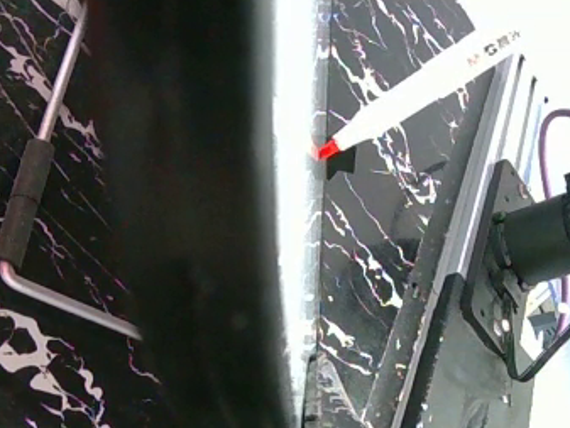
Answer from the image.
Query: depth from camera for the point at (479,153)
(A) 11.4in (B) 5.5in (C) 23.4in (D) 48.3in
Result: C
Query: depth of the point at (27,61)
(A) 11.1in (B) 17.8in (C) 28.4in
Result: A
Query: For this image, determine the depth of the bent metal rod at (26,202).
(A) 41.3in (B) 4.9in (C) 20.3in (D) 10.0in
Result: D
